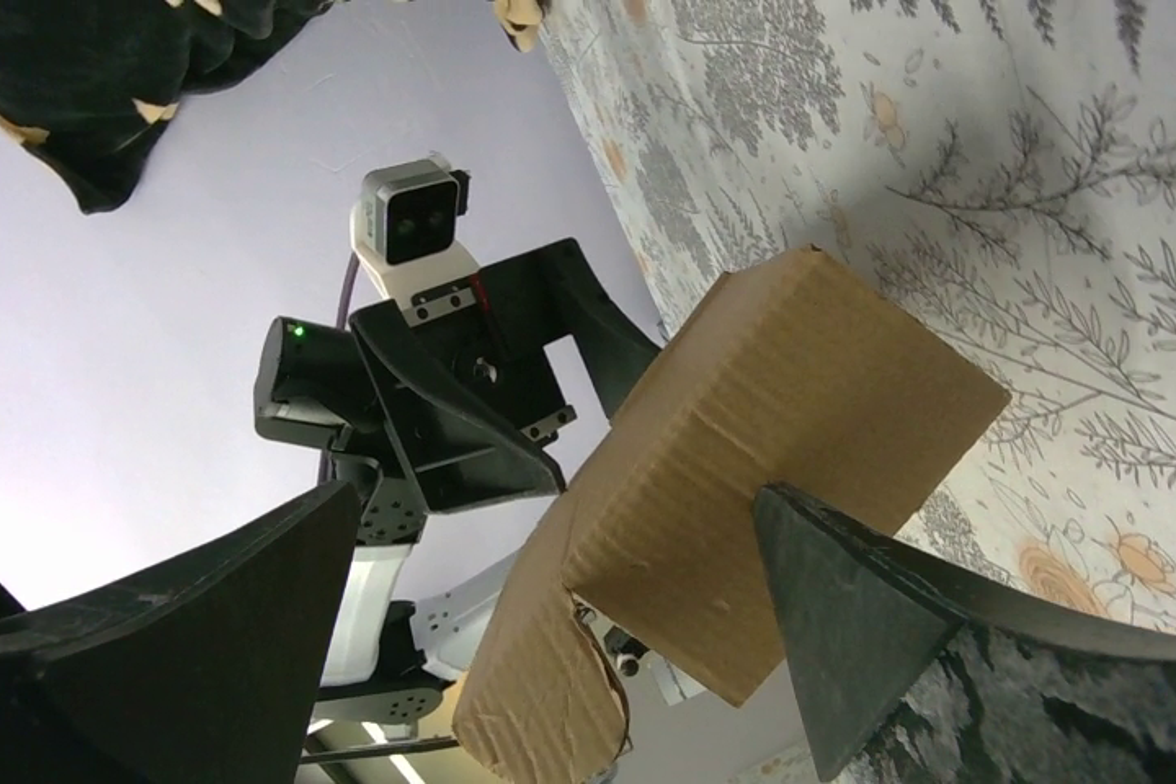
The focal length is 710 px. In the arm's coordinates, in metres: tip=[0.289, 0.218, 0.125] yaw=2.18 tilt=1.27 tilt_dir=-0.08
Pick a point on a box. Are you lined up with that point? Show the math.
Box: at (801, 391)
Going straight down, the gripper lands at: (787, 377)
Error right in the picture ≈ 0.004 m
Error up in the picture ≈ -0.003 m
Picture right, in the arm's axes = (cos(yaw), sin(yaw)) = (cos(2.18), sin(2.18)) = (-0.572, 0.820)
Picture up, in the arm's axes = (-sin(yaw), cos(yaw)) = (-0.820, -0.572)
Move = error right × picture right + error up × picture up = 0.004 × (-0.572, 0.820) + (-0.003) × (-0.820, -0.572) = (0.000, 0.005) m
Target = tip + move = (0.289, 0.218) + (0.000, 0.005) = (0.289, 0.223) m
Length of the move = √(0.000² + 0.005²) = 0.005 m
Lined up (within 0.02 m)? 0.005 < 0.02, so yes
